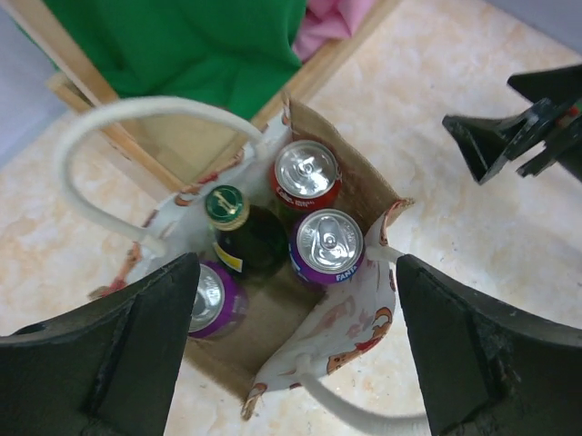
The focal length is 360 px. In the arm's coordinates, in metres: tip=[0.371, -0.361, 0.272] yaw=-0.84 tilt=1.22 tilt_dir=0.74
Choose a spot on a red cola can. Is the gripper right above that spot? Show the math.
Red cola can: at (306, 174)
Going straight down, the gripper lands at: (307, 314)
Error right in the picture ≈ 0.002 m
Error up in the picture ≈ 0.106 m
Picture right, in the arm's axes = (cos(yaw), sin(yaw)) = (cos(-0.84), sin(-0.84)) = (0.667, -0.745)
Picture up, in the arm's axes = (-sin(yaw), cos(yaw)) = (0.745, 0.667)
Move = error right · picture right + error up · picture up = 0.002 · (0.667, -0.745) + 0.106 · (0.745, 0.667) = (0.080, 0.069) m
Goal = tip + move = (0.371, -0.361) + (0.080, 0.069) = (0.451, -0.292) m
Distance to move = √(0.080² + 0.069²) = 0.106 m
Lined up (within 0.02 m)? 0.106 ≥ 0.02, so no
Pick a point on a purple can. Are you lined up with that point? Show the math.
Purple can: at (221, 303)
Going straight down, the gripper lands at: (307, 314)
Error right in the picture ≈ -0.064 m
Error up in the picture ≈ -0.001 m
Picture right, in the arm's axes = (cos(yaw), sin(yaw)) = (cos(-0.84), sin(-0.84)) = (0.667, -0.745)
Picture up, in the arm's axes = (-sin(yaw), cos(yaw)) = (0.745, 0.667)
Move = error right · picture right + error up · picture up = -0.064 · (0.667, -0.745) + (-0.001) · (0.745, 0.667) = (-0.043, 0.047) m
Goal = tip + move = (0.371, -0.361) + (-0.043, 0.047) = (0.328, -0.314) m
Distance to move = √((-0.043)² + 0.047²) = 0.064 m
Lined up (within 0.02 m)? 0.064 ≥ 0.02, so no
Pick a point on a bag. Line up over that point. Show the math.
Bag: at (292, 322)
Going straight down, the gripper lands at: (307, 314)
Error right in the picture ≈ -0.016 m
Error up in the picture ≈ -0.009 m
Picture right, in the arm's axes = (cos(yaw), sin(yaw)) = (cos(-0.84), sin(-0.84)) = (0.667, -0.745)
Picture up, in the arm's axes = (-sin(yaw), cos(yaw)) = (0.745, 0.667)
Move = error right · picture right + error up · picture up = -0.016 · (0.667, -0.745) + (-0.009) · (0.745, 0.667) = (-0.017, 0.006) m
Goal = tip + move = (0.371, -0.361) + (-0.017, 0.006) = (0.354, -0.355) m
Distance to move = √((-0.017)² + 0.006²) = 0.018 m
Lined up to begin with (within 0.02 m)? 0.018 < 0.02, so yes
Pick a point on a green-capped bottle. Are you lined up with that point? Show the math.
Green-capped bottle: at (251, 244)
Going straight down, the gripper lands at: (307, 314)
Error right in the picture ≈ -0.043 m
Error up in the picture ≈ 0.044 m
Picture right, in the arm's axes = (cos(yaw), sin(yaw)) = (cos(-0.84), sin(-0.84)) = (0.667, -0.745)
Picture up, in the arm's axes = (-sin(yaw), cos(yaw)) = (0.745, 0.667)
Move = error right · picture right + error up · picture up = -0.043 · (0.667, -0.745) + 0.044 · (0.745, 0.667) = (0.004, 0.061) m
Goal = tip + move = (0.371, -0.361) + (0.004, 0.061) = (0.375, -0.300) m
Distance to move = √(0.004² + 0.061²) = 0.061 m
Lined up (within 0.02 m)? 0.061 ≥ 0.02, so no
